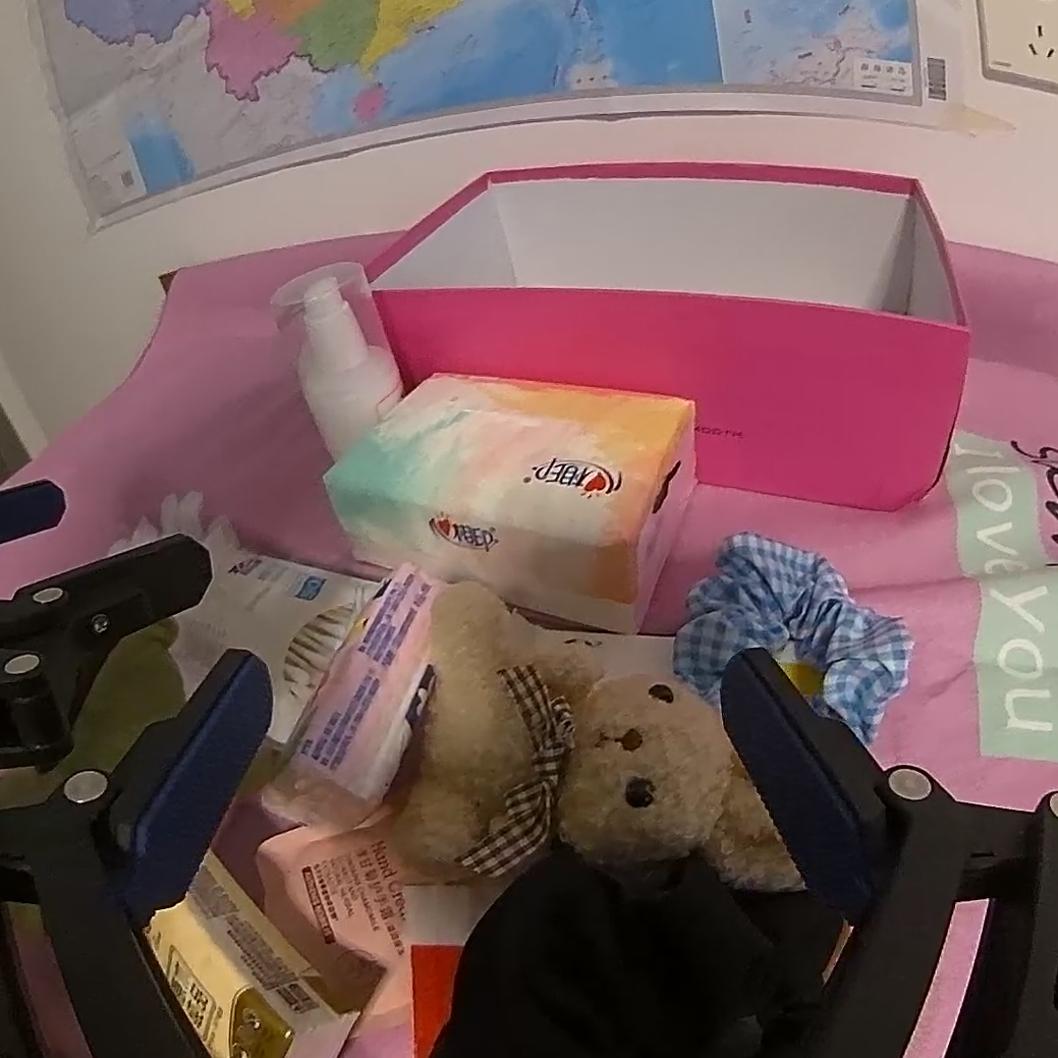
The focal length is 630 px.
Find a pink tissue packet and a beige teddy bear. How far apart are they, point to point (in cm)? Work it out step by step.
Pink tissue packet: at (372, 683), depth ≈ 15.3 cm
Beige teddy bear: at (595, 764), depth ≈ 13.3 cm
Gap in the image plane ≈ 5.6 cm
Depth gap = 15.3 - 13.3 = 2.0 cm
Straight-line distance = √(gap in the image plane² + depth gap²) = √(5.6² + 2.0²) = 5.9 cm
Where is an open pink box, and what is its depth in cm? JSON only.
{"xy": [676, 389], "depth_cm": 24.4}
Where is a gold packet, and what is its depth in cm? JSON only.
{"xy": [229, 971], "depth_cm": 10.8}
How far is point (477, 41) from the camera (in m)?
0.367
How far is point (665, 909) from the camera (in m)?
0.100
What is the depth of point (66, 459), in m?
0.430
